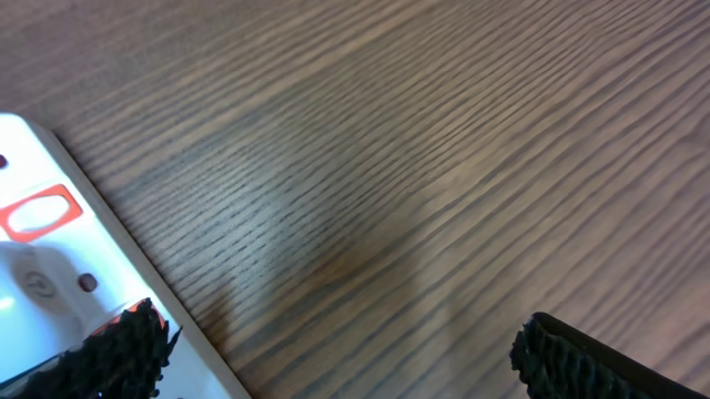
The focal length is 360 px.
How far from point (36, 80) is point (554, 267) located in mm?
251

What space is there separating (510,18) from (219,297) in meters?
0.204

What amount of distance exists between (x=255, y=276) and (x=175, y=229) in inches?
1.54

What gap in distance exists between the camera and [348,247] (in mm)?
161

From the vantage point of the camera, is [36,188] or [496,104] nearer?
[36,188]

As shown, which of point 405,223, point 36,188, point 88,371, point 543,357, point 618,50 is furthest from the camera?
point 618,50

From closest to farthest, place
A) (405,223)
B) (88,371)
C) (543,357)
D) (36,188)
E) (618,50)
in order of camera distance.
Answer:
(88,371) < (543,357) < (36,188) < (405,223) < (618,50)

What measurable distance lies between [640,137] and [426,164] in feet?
0.403

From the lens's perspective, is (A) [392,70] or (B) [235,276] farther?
(A) [392,70]

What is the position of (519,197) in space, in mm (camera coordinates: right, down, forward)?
(83, 0, 177)

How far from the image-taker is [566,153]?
185mm

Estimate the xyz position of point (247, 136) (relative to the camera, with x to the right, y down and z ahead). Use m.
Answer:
(-0.047, -0.028, 0.164)

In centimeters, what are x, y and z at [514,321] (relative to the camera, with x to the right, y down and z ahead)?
(7.5, 5.7, 16.5)

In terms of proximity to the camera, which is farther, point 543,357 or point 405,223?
point 405,223

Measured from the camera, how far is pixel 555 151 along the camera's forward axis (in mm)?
184

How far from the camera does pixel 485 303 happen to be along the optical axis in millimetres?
165

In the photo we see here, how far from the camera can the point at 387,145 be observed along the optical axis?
17.2cm

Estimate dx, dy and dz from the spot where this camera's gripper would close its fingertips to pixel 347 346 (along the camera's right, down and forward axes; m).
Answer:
(-0.002, 0.029, 0.059)

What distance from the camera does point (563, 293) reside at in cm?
17.1

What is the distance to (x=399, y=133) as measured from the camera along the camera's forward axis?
0.174 meters

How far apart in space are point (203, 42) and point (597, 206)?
21.0cm

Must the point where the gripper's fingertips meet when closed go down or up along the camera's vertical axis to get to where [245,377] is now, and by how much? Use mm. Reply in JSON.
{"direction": "down", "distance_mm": 38}

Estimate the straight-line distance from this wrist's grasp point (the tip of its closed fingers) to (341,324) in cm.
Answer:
6.3

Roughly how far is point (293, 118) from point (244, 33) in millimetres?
49

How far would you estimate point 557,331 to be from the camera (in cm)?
8.3

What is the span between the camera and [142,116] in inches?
6.26

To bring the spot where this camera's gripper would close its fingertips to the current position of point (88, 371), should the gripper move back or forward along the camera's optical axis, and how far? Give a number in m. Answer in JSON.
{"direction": "back", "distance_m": 0.030}
